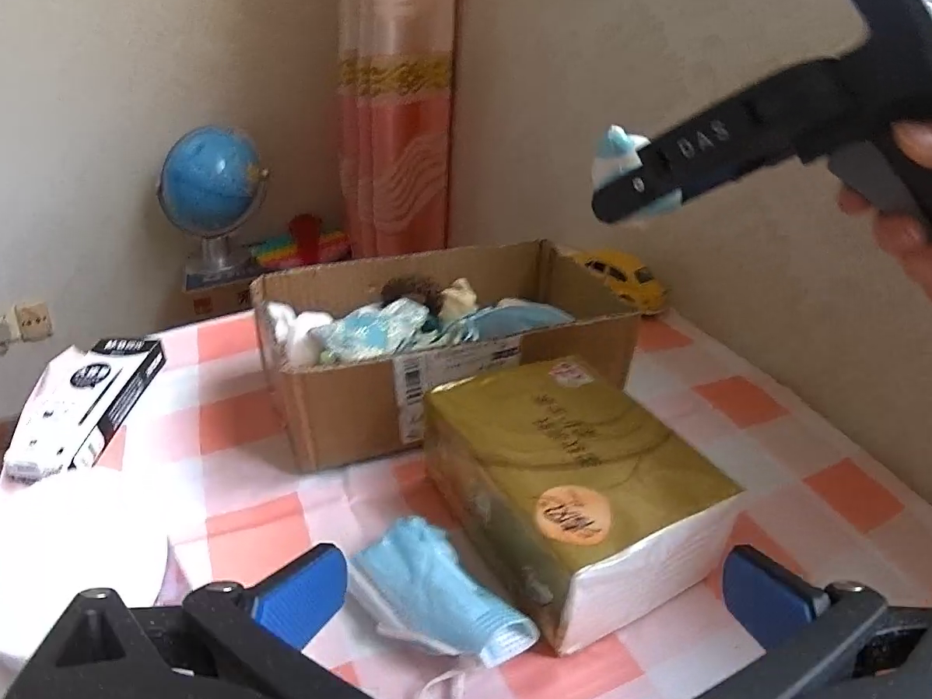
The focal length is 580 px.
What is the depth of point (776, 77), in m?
0.153
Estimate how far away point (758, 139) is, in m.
0.165
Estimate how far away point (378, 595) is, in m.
0.225
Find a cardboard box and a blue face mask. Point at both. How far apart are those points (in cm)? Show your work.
Cardboard box: pixel (590, 509), depth ≈ 22.1 cm
Blue face mask: pixel (409, 579), depth ≈ 22.2 cm
Offset in the image plane ≈ 7.7 cm
Depth offset = 22.2 − 22.1 = 0.1 cm
Straight-line distance = √(offset in the image plane² + depth offset²) = √(7.7² + 0.1²) = 7.7 cm
